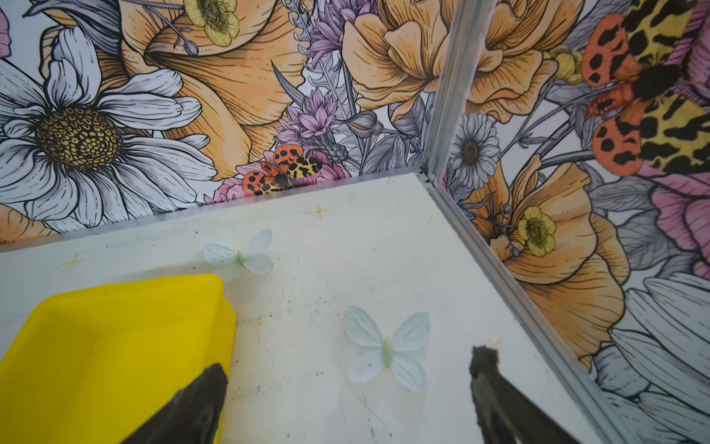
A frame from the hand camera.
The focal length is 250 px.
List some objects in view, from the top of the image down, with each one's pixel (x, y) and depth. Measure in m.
1. white butterfly: [253, 258]; 0.373 m
2. white butterfly: [365, 366]; 0.275 m
3. yellow plastic bin: [92, 366]; 0.275 m

